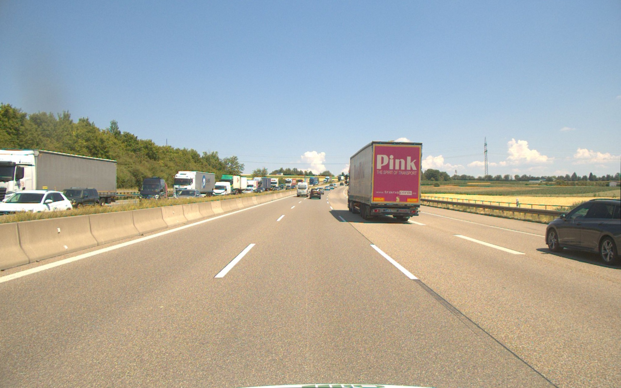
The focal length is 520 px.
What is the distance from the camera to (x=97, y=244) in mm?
14074

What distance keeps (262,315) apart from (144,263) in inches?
220

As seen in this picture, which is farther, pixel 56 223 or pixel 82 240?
pixel 82 240

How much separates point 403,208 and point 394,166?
3124 millimetres

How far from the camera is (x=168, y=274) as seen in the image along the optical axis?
963 cm

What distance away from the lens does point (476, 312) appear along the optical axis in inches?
271

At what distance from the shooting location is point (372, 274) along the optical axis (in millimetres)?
10000

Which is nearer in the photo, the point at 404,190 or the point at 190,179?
the point at 404,190

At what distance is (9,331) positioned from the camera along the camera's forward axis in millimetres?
5732

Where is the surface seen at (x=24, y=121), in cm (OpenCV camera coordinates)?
(-4113, -930, 7365)

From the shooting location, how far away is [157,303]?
712 centimetres

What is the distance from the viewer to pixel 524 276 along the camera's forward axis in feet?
32.5

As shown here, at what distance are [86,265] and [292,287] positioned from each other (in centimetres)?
476

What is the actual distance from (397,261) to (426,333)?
6213mm

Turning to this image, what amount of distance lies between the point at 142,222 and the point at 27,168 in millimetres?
19501

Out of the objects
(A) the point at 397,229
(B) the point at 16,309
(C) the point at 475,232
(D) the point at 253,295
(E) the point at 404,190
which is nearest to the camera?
(B) the point at 16,309

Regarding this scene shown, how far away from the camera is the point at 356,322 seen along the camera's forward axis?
245 inches

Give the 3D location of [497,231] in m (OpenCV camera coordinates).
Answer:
(7.71, 1.63, 22.08)

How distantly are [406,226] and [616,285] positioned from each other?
15.5m

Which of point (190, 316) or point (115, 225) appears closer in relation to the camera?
point (190, 316)

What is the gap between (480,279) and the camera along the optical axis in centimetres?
965

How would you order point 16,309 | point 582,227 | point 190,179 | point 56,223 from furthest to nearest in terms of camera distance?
1. point 190,179
2. point 582,227
3. point 56,223
4. point 16,309

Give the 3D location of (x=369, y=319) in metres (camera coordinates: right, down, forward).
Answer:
(0.66, 1.51, 6.42)
